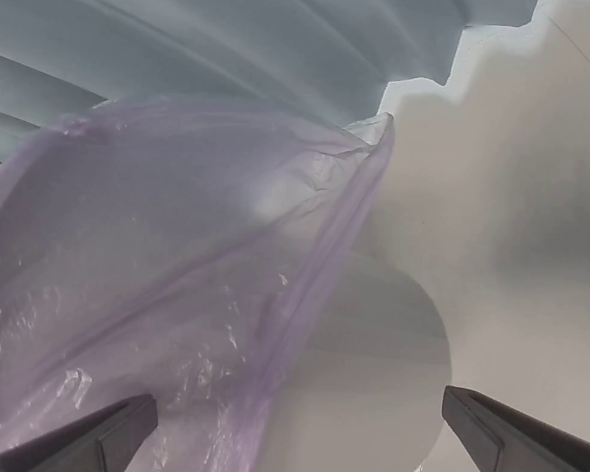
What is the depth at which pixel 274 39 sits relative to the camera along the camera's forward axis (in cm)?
47.7

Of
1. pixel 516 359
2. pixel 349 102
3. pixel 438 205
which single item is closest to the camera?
pixel 516 359

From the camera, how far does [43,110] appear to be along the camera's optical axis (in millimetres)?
511

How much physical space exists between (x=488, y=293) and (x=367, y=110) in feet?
1.451

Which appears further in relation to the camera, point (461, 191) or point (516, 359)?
point (461, 191)

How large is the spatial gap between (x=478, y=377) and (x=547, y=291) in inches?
5.72

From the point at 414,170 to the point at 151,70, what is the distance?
50.8 centimetres

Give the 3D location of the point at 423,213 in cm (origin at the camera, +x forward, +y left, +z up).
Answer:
(50.7, -21.8, 3.9)

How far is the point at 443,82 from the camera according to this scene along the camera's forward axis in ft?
1.689

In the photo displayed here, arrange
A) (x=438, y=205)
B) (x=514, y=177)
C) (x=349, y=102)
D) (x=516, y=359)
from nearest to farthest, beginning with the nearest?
(x=516, y=359)
(x=514, y=177)
(x=438, y=205)
(x=349, y=102)

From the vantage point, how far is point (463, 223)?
17.55 inches

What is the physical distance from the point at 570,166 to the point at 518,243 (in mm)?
134

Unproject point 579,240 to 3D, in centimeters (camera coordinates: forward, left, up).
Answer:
(31.0, -36.2, -0.3)

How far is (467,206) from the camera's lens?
0.449m

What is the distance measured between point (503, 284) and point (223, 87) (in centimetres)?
59.7

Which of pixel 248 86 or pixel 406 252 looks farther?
pixel 248 86

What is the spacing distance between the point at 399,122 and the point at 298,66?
233mm

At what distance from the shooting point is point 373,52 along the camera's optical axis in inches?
21.27

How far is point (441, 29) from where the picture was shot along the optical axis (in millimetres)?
461

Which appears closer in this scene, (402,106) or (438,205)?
(438,205)

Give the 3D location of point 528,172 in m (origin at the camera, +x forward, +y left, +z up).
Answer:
(0.384, -0.340, 0.095)

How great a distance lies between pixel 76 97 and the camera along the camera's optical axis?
0.519 metres

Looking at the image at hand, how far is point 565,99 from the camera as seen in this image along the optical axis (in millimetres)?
355
